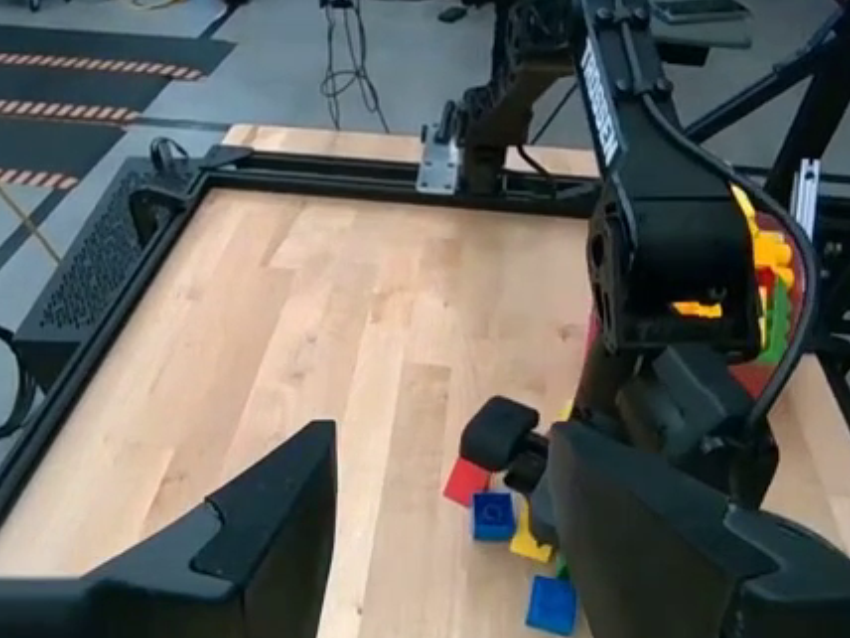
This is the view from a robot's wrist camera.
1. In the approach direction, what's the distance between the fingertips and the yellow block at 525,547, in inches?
Roughly 12.6 in ahead of the tips.
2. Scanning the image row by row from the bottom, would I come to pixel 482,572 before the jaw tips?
Yes.
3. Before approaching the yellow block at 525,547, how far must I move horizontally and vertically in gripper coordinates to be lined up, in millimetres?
It's 96 mm to the right and 261 mm down in the gripper's frame.
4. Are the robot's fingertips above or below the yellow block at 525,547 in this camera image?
In the camera image, the robot's fingertips are above the yellow block at 525,547.
